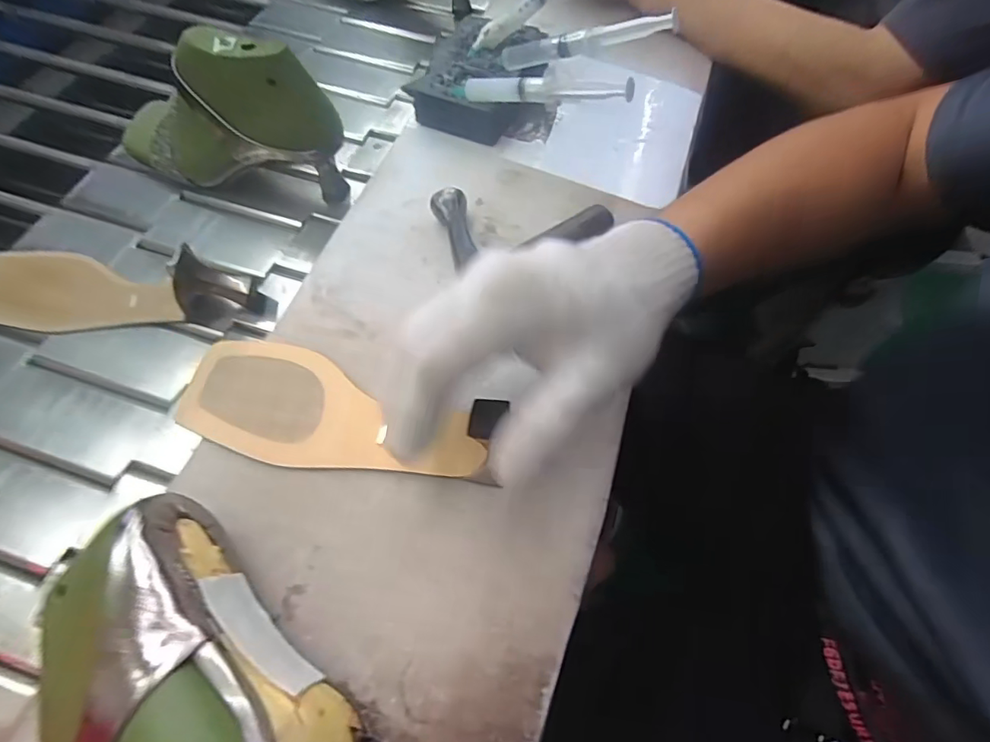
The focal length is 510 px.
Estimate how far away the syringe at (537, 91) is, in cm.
39.7
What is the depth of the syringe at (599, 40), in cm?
40.5
